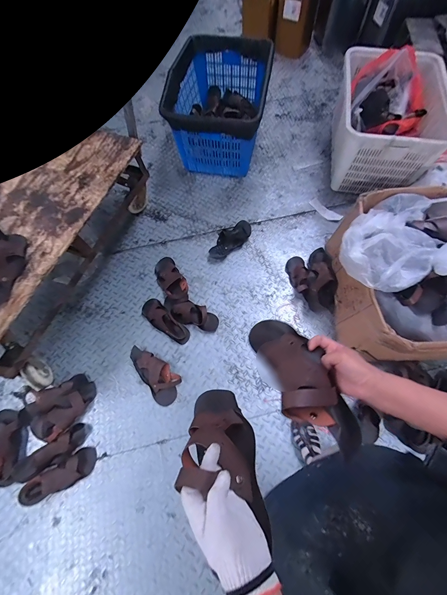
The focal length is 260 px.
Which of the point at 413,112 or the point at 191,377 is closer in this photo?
the point at 191,377

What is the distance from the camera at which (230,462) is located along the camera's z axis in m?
0.403

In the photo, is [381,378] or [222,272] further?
[222,272]

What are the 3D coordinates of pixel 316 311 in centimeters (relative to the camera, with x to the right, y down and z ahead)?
(43.6, 6.7, 121.1)

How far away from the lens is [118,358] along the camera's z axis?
116.6 centimetres

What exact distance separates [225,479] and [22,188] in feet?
4.262

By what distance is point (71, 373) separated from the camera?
45.23 inches

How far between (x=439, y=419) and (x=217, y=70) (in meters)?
1.992

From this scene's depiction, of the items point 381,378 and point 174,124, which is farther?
point 174,124

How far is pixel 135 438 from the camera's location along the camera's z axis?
41.46 inches

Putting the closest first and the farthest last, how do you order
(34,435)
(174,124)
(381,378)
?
(381,378) < (34,435) < (174,124)

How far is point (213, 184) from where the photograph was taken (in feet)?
4.976

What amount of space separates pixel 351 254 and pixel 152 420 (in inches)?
39.41

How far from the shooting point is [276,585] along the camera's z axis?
0.285m

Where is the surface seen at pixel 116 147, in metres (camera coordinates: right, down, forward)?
(-0.463, -0.651, 1.129)

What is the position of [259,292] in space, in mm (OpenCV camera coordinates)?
(178, -24, 1267)

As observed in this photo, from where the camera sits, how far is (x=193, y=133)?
1332 millimetres

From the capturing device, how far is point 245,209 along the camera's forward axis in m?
1.439

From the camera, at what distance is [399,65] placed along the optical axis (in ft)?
3.631

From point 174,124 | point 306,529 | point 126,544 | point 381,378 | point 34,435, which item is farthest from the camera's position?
point 174,124

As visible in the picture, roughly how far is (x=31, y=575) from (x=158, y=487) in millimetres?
468

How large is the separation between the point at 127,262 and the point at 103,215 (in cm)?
33.3

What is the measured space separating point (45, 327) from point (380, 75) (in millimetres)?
1909
